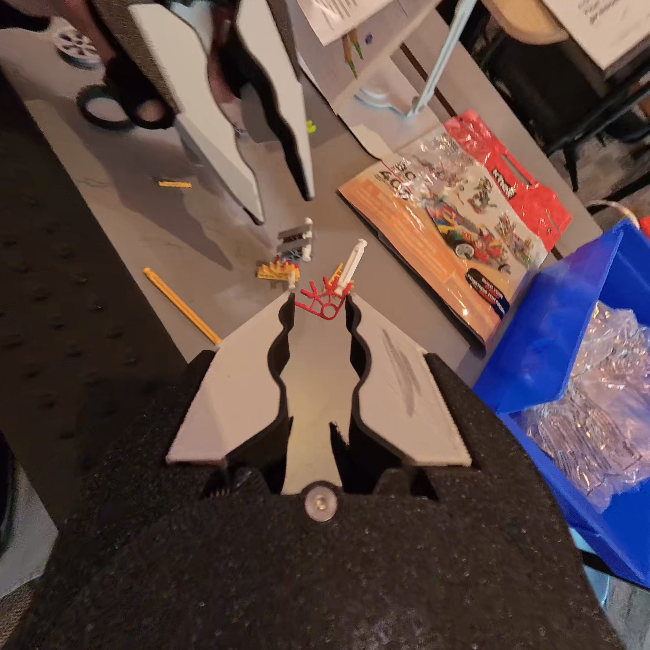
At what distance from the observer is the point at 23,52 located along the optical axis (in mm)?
238

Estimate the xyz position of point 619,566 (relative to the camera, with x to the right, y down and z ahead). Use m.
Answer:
(0.260, 0.213, 0.248)

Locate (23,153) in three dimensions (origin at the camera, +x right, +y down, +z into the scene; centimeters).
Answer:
(-21.8, -12.4, 19.9)

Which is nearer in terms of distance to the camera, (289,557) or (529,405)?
(289,557)

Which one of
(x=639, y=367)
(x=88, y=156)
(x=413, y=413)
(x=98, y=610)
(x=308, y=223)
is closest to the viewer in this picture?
(x=98, y=610)

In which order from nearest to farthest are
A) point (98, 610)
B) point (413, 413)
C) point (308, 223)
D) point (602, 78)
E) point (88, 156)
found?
1. point (98, 610)
2. point (413, 413)
3. point (308, 223)
4. point (88, 156)
5. point (602, 78)

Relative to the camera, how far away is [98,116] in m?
0.246

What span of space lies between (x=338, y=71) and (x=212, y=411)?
1.086 feet

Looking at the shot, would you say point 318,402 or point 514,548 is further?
point 318,402

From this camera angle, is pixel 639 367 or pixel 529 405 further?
pixel 639 367

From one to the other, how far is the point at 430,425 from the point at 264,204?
0.270m

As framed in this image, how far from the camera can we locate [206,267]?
0.791 ft

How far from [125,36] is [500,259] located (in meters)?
0.405

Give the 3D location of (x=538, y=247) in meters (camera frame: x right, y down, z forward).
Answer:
(0.315, -0.115, 0.413)

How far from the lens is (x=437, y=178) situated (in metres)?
0.382

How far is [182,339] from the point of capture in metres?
0.218

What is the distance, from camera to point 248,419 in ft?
0.233

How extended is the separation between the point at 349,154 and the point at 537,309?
287mm

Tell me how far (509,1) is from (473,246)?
0.697 feet

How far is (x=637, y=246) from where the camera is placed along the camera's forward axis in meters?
0.326

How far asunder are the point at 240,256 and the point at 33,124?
17.7 centimetres

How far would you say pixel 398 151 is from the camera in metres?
0.367

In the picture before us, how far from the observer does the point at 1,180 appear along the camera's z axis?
0.618 feet
